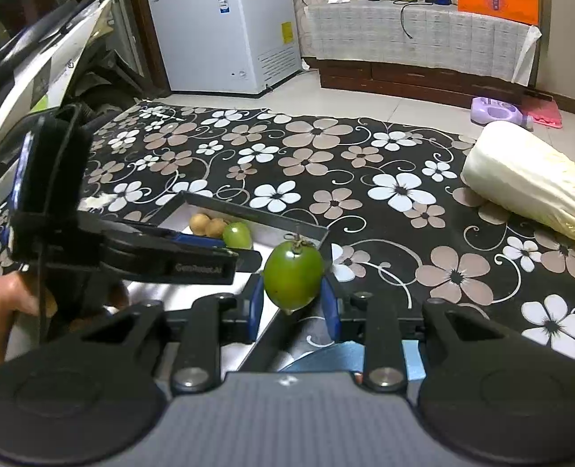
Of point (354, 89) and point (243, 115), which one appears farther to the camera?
point (354, 89)

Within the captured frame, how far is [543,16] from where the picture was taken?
108.1 cm

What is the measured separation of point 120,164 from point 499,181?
0.544m

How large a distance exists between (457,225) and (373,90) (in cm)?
158.0

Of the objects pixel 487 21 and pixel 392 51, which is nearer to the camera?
pixel 487 21

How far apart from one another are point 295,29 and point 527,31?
4.781 feet

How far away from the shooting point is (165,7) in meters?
1.644

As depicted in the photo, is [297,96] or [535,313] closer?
[535,313]

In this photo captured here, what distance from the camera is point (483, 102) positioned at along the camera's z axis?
1.281 meters

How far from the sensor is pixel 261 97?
6.021 ft

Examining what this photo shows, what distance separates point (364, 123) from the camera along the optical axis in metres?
0.478

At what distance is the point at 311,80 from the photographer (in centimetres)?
193.6

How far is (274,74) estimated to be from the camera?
6.151 feet

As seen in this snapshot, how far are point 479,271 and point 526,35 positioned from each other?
144.9cm

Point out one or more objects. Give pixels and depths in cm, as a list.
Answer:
- flowered table [374, 158]: 40.7 cm
- green tomato [294, 280]: 13.4 cm
- tray [258, 213]: 29.1 cm

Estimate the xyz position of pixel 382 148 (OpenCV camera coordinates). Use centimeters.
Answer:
(12.7, -11.3, 42.3)

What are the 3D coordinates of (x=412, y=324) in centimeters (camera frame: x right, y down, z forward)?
(3.4, 2.6, 8.5)

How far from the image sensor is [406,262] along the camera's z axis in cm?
28.2
